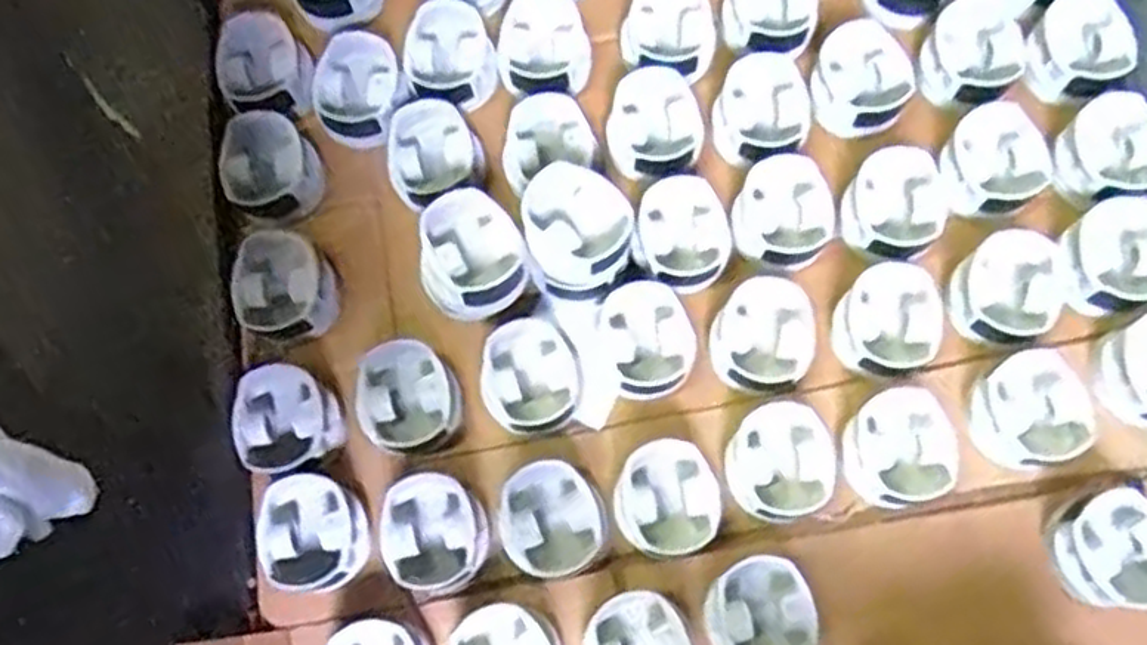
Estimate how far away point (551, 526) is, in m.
0.656
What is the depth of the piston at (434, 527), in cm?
68.0
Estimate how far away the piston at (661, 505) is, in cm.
67.9
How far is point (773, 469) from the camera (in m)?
0.661
